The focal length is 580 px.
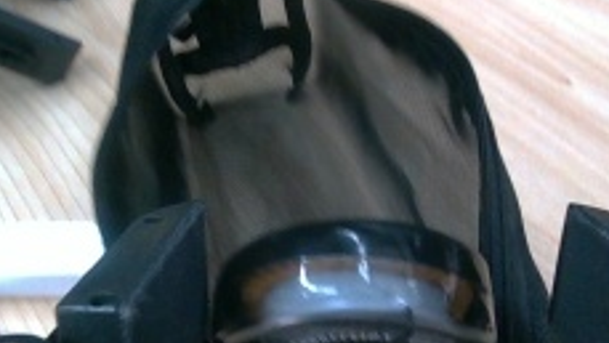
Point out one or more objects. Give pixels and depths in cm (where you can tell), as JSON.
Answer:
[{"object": "tape roll", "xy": [355, 309]}, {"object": "pouch", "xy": [360, 139], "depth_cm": 22.0}]

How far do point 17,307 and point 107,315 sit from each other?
0.493ft

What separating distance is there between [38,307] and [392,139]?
0.446ft

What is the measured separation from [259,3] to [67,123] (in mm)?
99

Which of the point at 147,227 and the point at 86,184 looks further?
the point at 86,184

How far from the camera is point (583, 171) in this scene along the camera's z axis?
221 mm

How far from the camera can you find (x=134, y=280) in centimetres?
7.3

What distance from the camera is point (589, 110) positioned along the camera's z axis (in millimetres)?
243

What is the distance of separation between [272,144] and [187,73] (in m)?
0.043

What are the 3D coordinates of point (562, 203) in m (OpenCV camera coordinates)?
(0.096, 0.012, 0.212)

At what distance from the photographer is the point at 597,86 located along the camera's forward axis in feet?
0.826

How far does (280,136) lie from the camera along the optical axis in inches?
8.95

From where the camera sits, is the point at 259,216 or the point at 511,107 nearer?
the point at 259,216

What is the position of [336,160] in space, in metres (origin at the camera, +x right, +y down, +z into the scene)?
(0.012, -0.004, 0.218)

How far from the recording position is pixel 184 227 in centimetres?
9.0

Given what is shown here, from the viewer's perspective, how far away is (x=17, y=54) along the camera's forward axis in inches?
9.70

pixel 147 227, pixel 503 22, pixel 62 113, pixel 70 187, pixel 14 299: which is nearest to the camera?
pixel 147 227

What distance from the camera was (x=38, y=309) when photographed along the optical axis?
7.60 inches
